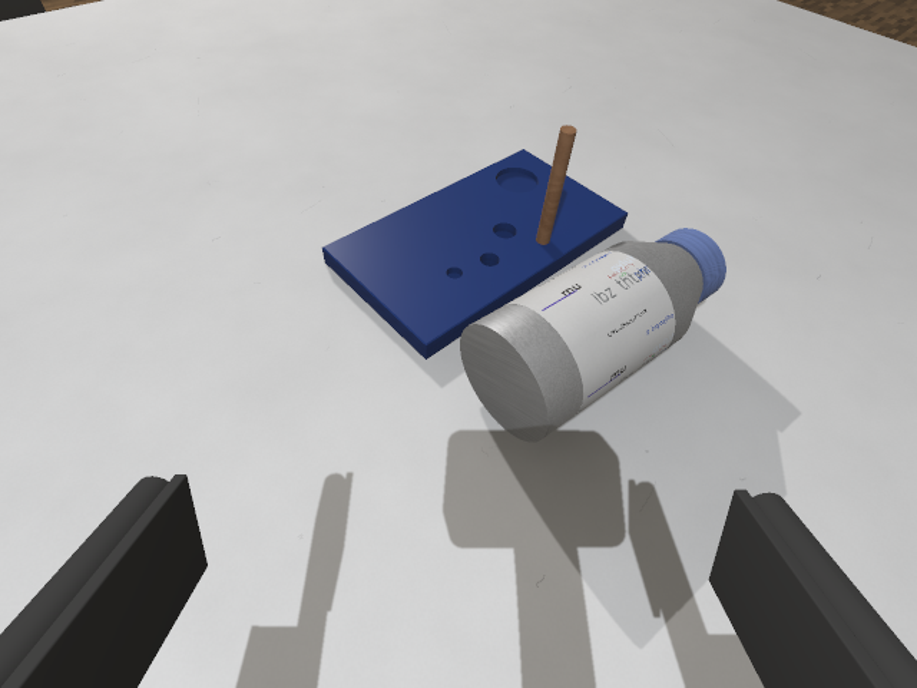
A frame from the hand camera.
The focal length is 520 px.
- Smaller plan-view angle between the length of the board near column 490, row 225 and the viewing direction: 44 deg
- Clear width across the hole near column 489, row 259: 0.3 inches
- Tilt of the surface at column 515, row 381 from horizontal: 90 deg
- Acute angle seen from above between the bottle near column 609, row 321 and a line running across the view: 37 deg
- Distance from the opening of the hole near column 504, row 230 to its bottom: 0.2 inches
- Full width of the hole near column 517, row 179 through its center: 0.8 inches
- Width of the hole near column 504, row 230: 0.4 inches
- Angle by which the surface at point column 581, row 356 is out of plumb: 50 deg
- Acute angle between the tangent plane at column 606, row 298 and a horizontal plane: 11 deg
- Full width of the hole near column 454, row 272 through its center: 0.3 inches
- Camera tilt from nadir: 38 deg
